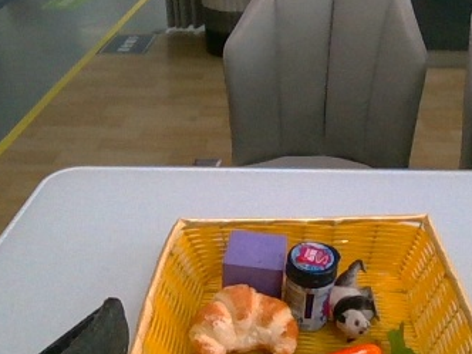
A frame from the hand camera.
The arm's lateral step to align the jaws with the croissant located at (243, 320) is 5.6 centimeters to the left.
Distance from the fingertips to the purple block located at (256, 256): 44.5 centimeters.
The separation between the fingertips and the jar located at (313, 260) measures 40.9 centimeters.
